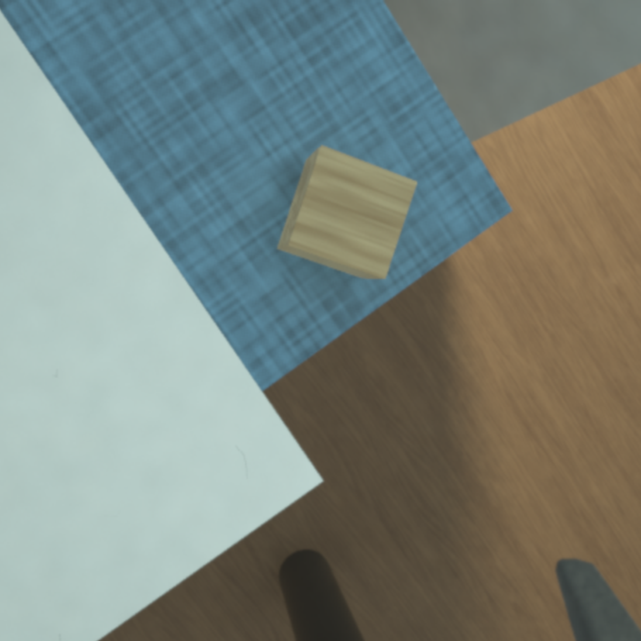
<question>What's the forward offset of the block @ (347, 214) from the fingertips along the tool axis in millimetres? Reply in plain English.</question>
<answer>Roughly 192mm.</answer>
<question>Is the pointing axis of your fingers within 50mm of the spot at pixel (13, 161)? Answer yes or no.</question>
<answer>no</answer>
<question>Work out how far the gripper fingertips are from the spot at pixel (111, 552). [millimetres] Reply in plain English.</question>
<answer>Something like 229mm.</answer>
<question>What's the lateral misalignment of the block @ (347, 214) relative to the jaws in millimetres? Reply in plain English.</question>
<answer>I'd say 20mm right.</answer>
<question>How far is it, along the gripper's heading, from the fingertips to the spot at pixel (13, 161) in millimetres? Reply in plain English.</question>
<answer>Around 219mm forward.</answer>
